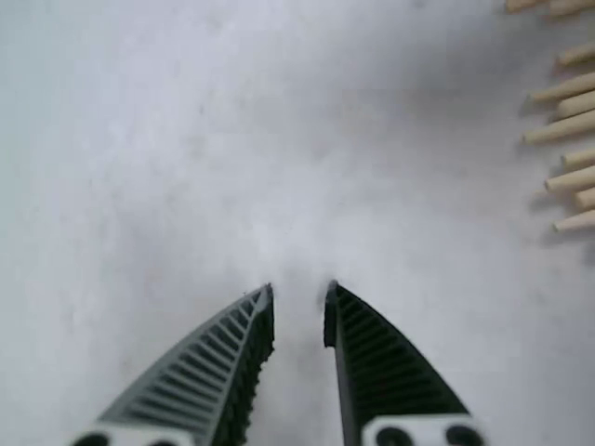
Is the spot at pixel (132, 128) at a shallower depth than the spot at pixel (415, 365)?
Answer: No
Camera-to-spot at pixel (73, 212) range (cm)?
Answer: 19.1 centimeters
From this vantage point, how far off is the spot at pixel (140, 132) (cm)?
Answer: 18.5 centimeters
